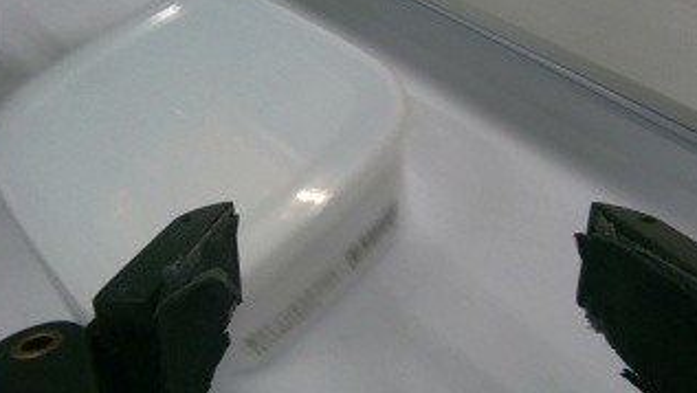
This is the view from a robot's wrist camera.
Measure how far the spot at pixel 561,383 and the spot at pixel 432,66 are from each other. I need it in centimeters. ~15.9cm
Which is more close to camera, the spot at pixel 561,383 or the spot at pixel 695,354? The spot at pixel 695,354 is closest.
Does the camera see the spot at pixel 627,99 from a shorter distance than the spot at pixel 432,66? Yes
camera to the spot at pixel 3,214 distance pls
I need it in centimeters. Estimated at 23.2cm.
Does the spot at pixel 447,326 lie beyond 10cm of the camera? Yes
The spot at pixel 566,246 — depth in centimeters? It's about 17.7cm away.
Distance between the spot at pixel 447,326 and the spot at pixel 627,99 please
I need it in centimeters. About 12.8cm.
